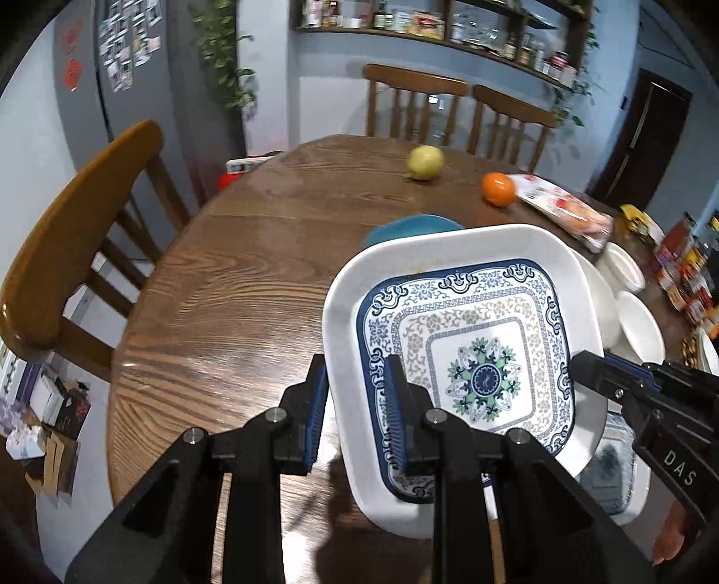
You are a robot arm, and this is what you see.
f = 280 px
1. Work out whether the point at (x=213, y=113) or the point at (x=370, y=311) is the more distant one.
The point at (x=213, y=113).
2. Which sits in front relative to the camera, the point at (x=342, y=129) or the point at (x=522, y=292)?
The point at (x=522, y=292).
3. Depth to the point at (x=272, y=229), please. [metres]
Approximately 0.313 m.
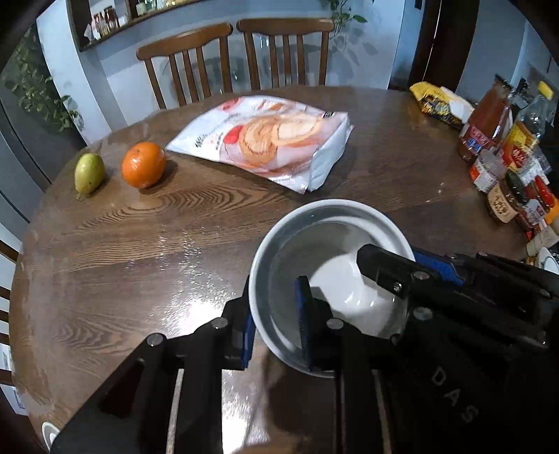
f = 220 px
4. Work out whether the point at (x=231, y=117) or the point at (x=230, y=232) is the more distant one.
The point at (x=231, y=117).
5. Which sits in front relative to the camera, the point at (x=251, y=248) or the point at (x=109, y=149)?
The point at (x=251, y=248).
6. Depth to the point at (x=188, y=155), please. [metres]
Approximately 0.267 m.
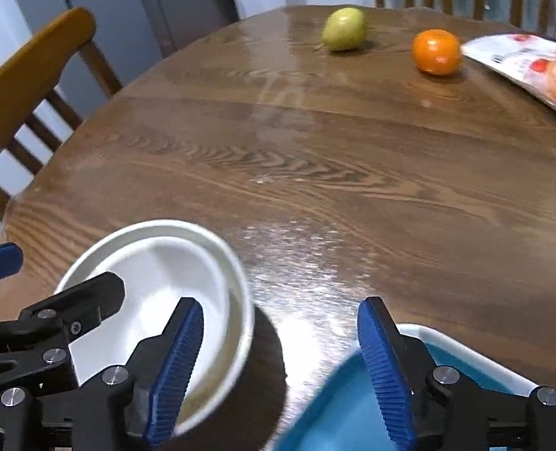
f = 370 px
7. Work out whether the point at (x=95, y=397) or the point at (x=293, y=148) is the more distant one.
The point at (x=293, y=148).
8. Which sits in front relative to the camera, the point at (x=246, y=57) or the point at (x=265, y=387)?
The point at (x=265, y=387).
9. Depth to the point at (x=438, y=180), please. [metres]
Approximately 0.282 m.
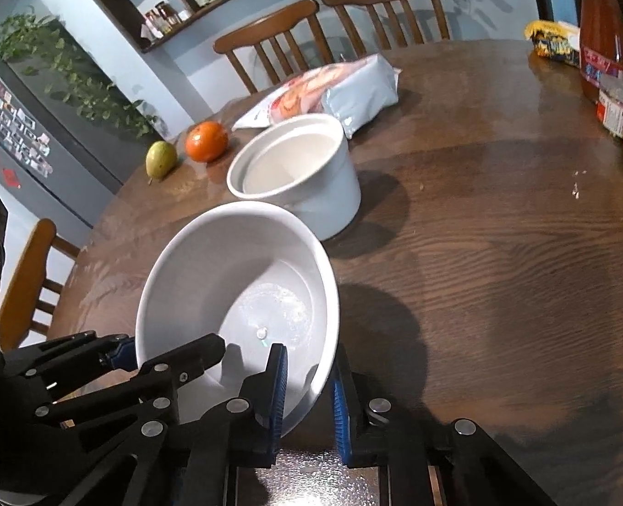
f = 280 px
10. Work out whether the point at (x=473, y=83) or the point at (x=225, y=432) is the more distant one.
The point at (x=473, y=83).
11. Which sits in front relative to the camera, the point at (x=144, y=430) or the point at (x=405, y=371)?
The point at (x=144, y=430).
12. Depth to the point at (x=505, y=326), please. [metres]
Approximately 0.118 m.
